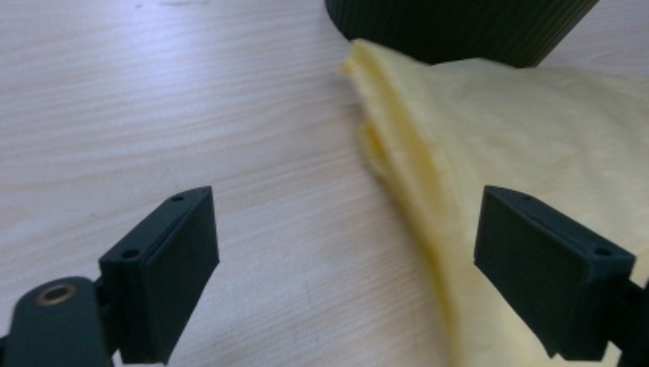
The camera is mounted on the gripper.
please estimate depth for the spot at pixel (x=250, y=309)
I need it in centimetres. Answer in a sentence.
From the lens, the spot at pixel (x=250, y=309) is about 14.6 cm away.
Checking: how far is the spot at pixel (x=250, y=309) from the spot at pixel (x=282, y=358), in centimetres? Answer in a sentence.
distance from the spot at pixel (x=250, y=309) to the spot at pixel (x=282, y=358) is roughly 2.4 cm
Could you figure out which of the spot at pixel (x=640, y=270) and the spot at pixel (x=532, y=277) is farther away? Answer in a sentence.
Of the pair the spot at pixel (x=640, y=270) and the spot at pixel (x=532, y=277), the one farther out is the spot at pixel (x=640, y=270).
